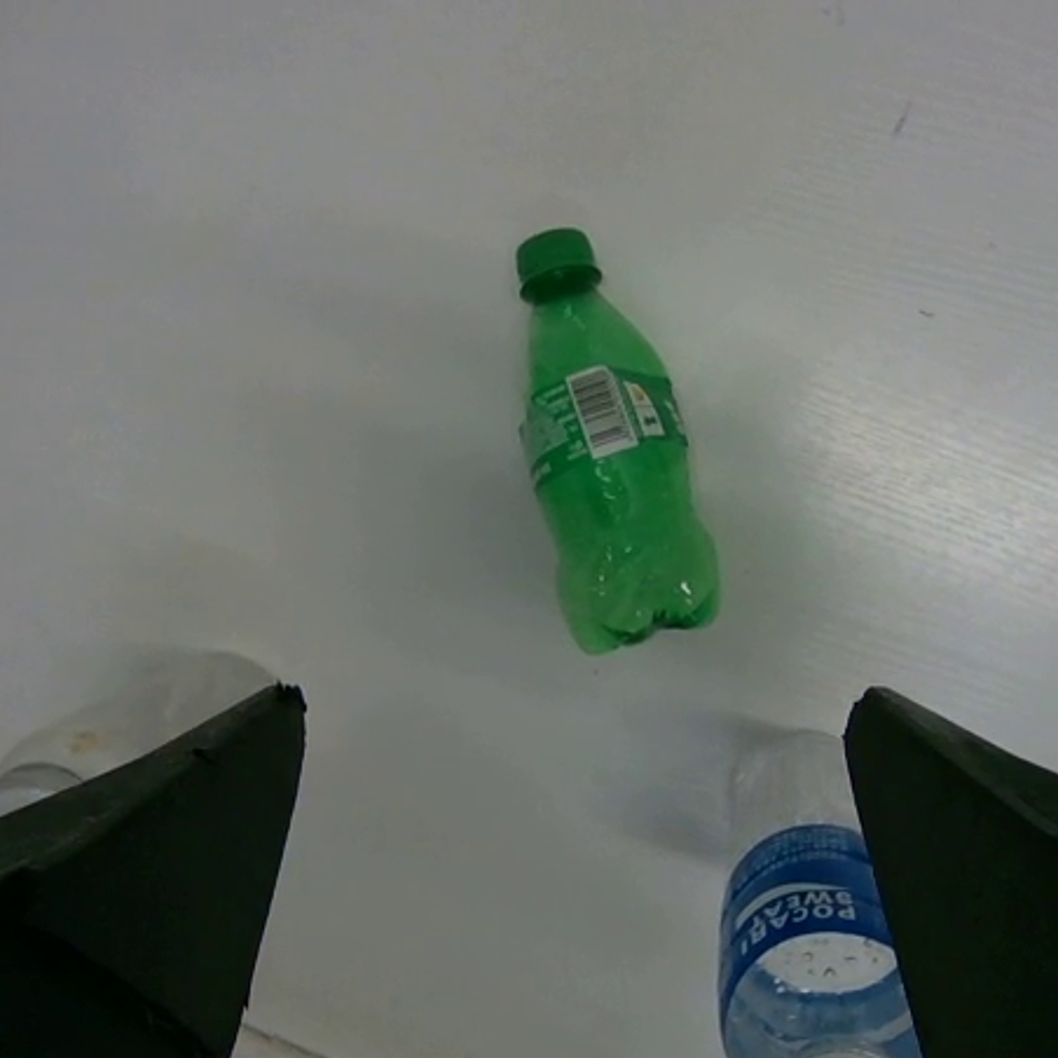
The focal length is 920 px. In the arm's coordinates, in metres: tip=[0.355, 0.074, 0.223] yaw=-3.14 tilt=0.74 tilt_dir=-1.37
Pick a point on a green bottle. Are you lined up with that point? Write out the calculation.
Green bottle: pixel (602, 431)
Spot straight below the gripper: (670, 567)
Offset right in the picture: about -0.024 m
Offset up in the picture: about 0.048 m
Picture right, in the arm's axes = (cos(yaw), sin(yaw)) = (cos(-3.14), sin(-3.14)) = (-1.000, -0.002)
Picture up, in the arm's axes = (-sin(yaw), cos(yaw)) = (0.002, -1.000)
Move = offset right * picture right + offset up * picture up = -0.024 * (-1.000, -0.002) + 0.048 * (0.002, -1.000) = (0.024, -0.048) m
New position = tip + move = (0.355, 0.074) + (0.024, -0.048) = (0.379, 0.026) m
Distance to move = sqrt(0.024^2 + (-0.048)^2) = 0.054 m
Lined up (within 0.02 m)? 0.054 >= 0.02, so no
